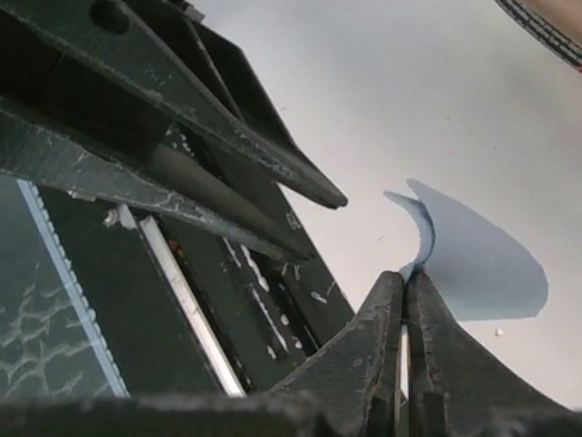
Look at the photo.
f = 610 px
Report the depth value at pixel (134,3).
Approximately 18.8 cm.

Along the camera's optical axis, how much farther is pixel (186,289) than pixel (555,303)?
Around 9.0 cm, I think.

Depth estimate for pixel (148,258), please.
Roughly 44.7 cm from the viewpoint.

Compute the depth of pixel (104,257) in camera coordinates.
The depth is 45.9 cm.

